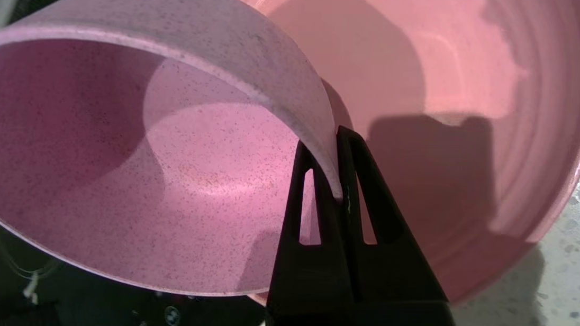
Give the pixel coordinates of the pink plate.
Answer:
(488, 94)

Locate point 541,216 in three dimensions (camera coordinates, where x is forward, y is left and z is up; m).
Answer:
(0.125, -0.093, -0.020)

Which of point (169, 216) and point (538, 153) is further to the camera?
point (169, 216)

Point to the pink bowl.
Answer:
(134, 174)

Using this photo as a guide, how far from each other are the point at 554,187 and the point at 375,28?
0.355 feet

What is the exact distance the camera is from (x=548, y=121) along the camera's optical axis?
0.127 meters

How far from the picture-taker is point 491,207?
0.472ft

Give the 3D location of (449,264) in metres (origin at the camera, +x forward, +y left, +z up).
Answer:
(0.150, -0.070, -0.044)

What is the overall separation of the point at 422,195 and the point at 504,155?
0.125ft

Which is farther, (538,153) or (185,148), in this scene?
(185,148)

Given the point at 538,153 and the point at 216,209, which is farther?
the point at 216,209

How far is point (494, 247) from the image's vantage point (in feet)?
0.454

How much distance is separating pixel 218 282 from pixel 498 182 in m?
0.133

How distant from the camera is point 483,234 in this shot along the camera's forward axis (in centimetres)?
14.4

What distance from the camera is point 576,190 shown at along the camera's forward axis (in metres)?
0.129

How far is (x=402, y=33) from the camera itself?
169 mm

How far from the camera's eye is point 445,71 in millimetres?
158

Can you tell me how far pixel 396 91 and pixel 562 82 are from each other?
0.219ft

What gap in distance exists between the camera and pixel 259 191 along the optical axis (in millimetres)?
179
